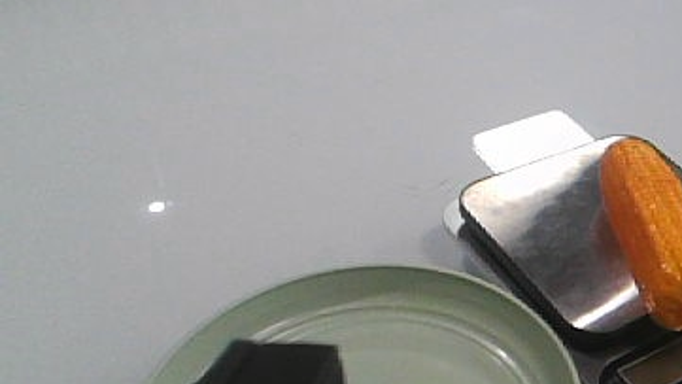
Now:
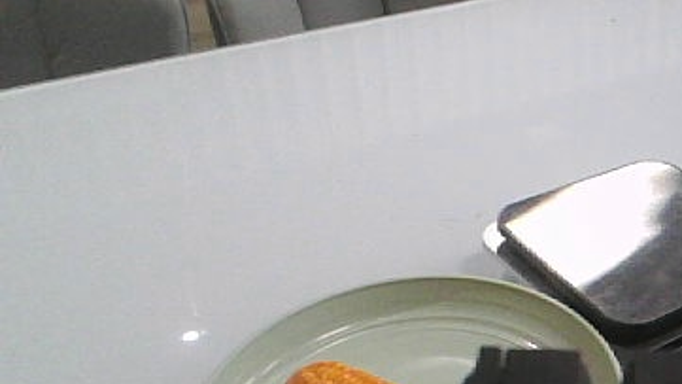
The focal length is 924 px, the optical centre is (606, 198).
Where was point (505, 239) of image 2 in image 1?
[465, 221]
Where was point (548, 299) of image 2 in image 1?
[507, 296]
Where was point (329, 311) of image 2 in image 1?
[276, 300]
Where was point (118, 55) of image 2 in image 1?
out of view
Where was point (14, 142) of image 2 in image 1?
out of view
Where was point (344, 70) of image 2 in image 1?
out of view
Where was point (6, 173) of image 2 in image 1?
out of view
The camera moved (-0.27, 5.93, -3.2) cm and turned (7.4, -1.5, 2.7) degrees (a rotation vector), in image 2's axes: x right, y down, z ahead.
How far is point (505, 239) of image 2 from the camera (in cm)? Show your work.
Match in image 1: (465, 221)
Lens distortion: small
Corrected for the turn = (465, 221) rotated by (-7.4, 1.5, -2.7) degrees = (492, 347)
Parallax in y = 347 - 239 = 108 px
Pixels from centre = 347 - 198 = 149 px
Depth = (focal length * move down - pixels from centre * move ahead) / parallax = (924 * 5.93 - 149 * (-3.2)) / 108 = (5479.32 - (-476.8)) / 108 = 5956.12 / 108 = 55.1 cm
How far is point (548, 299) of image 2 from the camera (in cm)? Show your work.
Match in image 1: (507, 296)
Lens distortion: small
Corrected for the turn = (507, 296) rotated by (-7.4, 1.5, -2.7) degrees = (537, 423)
Parallax in y = 423 - 299 = 124 px
Pixels from centre = 423 - 198 = 225 px
Depth = (focal length * move down - pixels from centre * move ahead) / parallax = (924 * 5.93 - 225 * (-3.2)) / 124 = (5479.32 - (-720)) / 124 = 6199.32 / 124 = 50.0 cm
